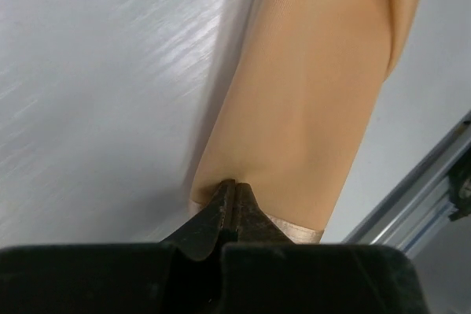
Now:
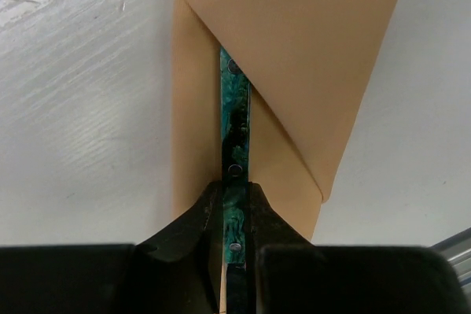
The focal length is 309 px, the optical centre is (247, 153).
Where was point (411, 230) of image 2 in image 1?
[361, 183]
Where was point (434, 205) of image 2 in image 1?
[376, 148]
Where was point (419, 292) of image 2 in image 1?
on the gripper
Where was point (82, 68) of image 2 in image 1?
out of view
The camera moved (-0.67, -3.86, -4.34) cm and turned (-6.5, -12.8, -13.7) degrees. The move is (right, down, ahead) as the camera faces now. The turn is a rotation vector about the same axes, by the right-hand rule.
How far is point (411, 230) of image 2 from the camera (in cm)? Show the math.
In image 1: (361, 183)
Lens distortion: small
Without the rotation = (361, 183) rotated by (6.5, 12.8, 13.7) degrees = (438, 187)
Shift in y = 187 - 230 = -43 px
Pixels from centre = 187 - 153 = 34 px
Depth = (focal length × move down - pixels from centre × move ahead) / shift = (309 × (-3.86) - 34 × (-4.34)) / (-43) = (-1192.74 - (-147.56)) / (-43) = -1045.18 / (-43) = 24.3 cm
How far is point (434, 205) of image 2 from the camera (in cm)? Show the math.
In image 1: (376, 148)
Lens distortion: small
Without the rotation = (376, 148) rotated by (6.5, 12.8, 13.7) degrees = (468, 154)
Shift in y = 154 - 205 = -51 px
Pixels from centre = 154 - 153 = 1 px
Depth = (focal length × move down - pixels from centre × move ahead) / shift = (309 × (-3.86) - 1 × (-4.34)) / (-51) = (-1192.74 - (-4.34)) / (-51) = -1188.4 / (-51) = 23.3 cm
